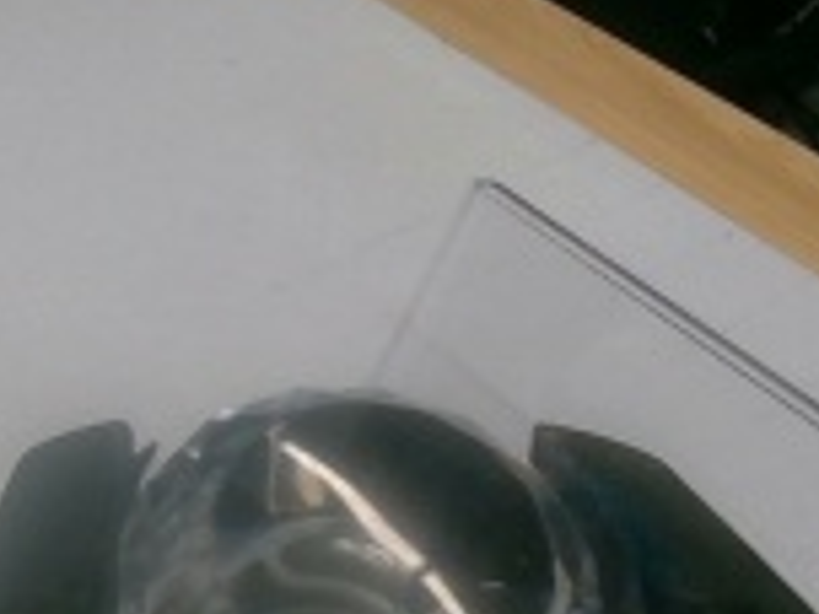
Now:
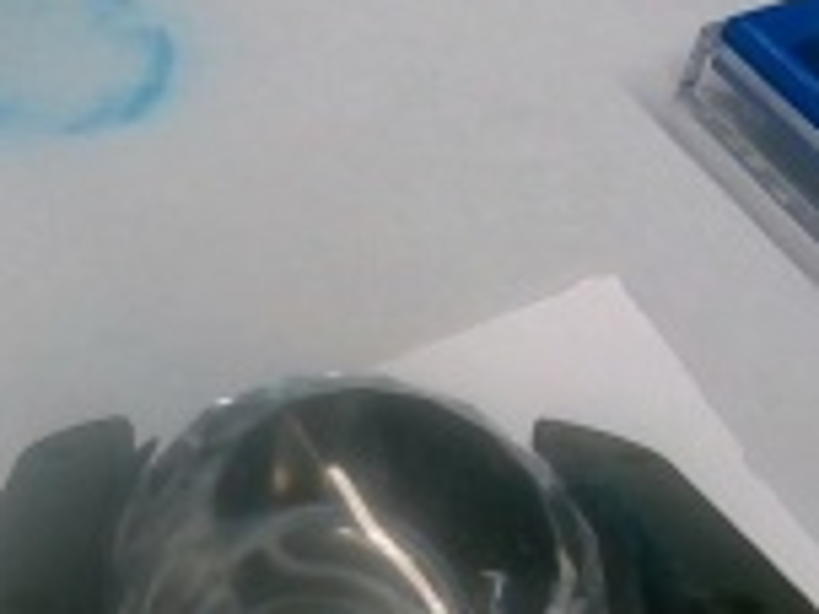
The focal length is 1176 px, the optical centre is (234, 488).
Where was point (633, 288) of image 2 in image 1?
out of view
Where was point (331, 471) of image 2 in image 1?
moved
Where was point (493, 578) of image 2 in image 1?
moved
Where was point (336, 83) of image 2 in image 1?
out of view
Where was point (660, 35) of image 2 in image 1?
out of view
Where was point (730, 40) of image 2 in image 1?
out of view
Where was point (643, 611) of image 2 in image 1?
on the gripper
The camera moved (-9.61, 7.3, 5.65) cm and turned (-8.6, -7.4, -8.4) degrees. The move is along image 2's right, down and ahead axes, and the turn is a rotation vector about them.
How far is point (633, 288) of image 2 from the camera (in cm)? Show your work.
Same point in image 1: out of view, so can't triangulate
Depth by eye ≈ 18.1 cm
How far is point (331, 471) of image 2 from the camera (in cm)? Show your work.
Same point in image 1: it moved, so can't triangulate
Depth by eye ≈ 8.8 cm
